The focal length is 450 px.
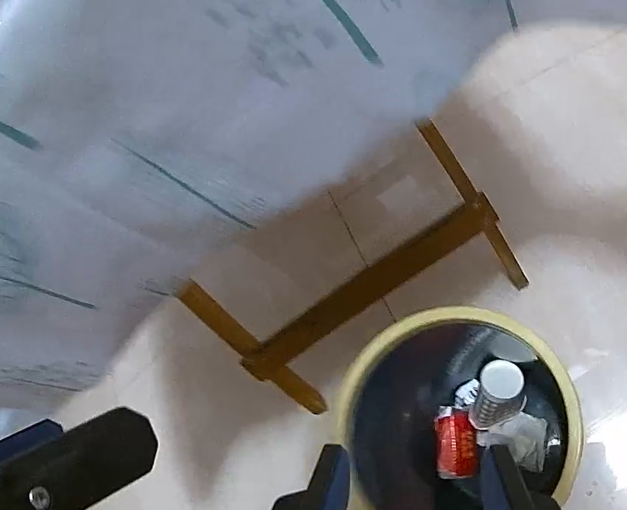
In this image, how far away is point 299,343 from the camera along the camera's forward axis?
0.625 meters

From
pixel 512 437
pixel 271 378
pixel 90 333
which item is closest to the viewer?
pixel 90 333

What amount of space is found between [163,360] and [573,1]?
3.401ft

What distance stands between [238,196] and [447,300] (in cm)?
50.3

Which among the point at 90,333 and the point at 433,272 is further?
the point at 433,272

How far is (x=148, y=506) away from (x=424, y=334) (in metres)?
0.834

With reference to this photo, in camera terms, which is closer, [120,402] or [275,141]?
[275,141]

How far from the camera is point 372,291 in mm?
587

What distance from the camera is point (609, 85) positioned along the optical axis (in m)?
0.659

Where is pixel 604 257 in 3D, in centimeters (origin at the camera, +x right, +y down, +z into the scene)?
(41.5, -1.1, 55.6)

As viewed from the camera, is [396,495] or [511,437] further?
[511,437]

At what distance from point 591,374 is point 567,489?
283 mm

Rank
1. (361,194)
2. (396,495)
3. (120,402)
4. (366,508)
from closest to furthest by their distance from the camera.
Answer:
(366,508) < (396,495) < (361,194) < (120,402)

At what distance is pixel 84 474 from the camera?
3.47 inches

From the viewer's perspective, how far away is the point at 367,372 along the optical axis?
44.0 cm

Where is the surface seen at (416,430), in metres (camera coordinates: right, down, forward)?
(0.129, 0.226, 0.540)

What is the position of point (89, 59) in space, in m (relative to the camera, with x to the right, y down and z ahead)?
(-0.099, -0.086, 0.164)

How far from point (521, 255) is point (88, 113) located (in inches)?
24.29

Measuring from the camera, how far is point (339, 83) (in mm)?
211

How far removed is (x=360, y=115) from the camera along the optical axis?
8.99 inches

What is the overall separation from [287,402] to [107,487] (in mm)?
707

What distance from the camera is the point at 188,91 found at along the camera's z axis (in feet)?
0.633

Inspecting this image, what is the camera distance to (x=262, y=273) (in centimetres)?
92.9
